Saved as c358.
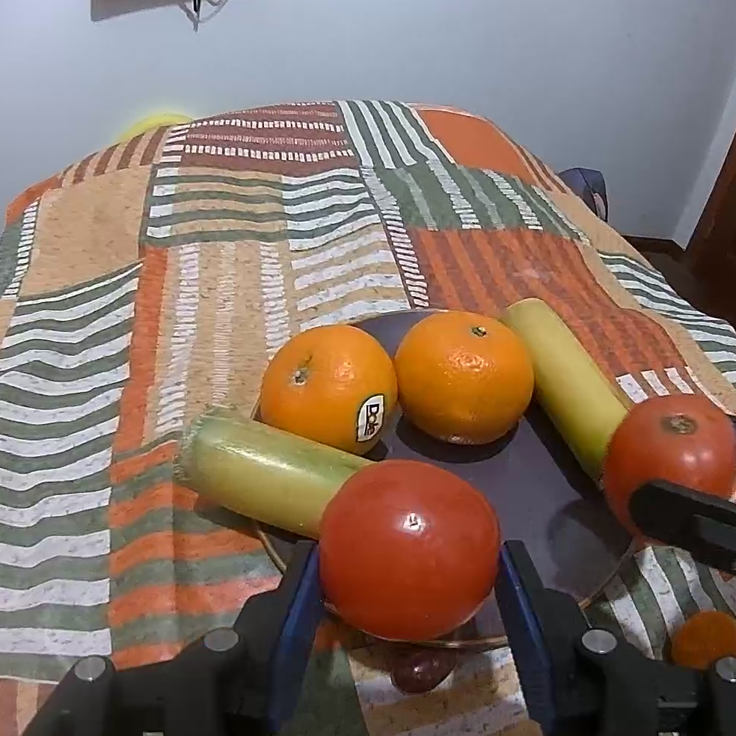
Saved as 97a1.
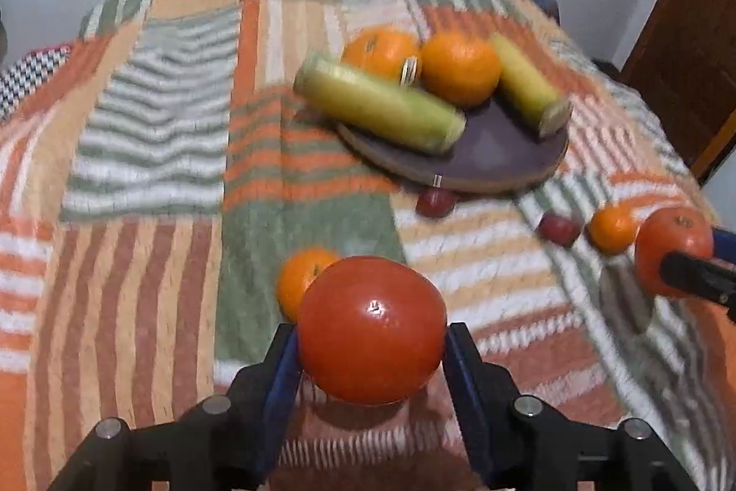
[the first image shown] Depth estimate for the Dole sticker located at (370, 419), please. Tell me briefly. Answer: 188 mm from the camera.
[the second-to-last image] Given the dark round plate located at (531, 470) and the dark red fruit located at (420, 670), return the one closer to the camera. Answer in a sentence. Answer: That would be the dark red fruit.
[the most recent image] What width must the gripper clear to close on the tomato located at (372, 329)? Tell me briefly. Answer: About 46 mm, judging by the image.
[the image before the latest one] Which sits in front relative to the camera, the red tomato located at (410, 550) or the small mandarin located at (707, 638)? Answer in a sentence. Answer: The red tomato sits closer.
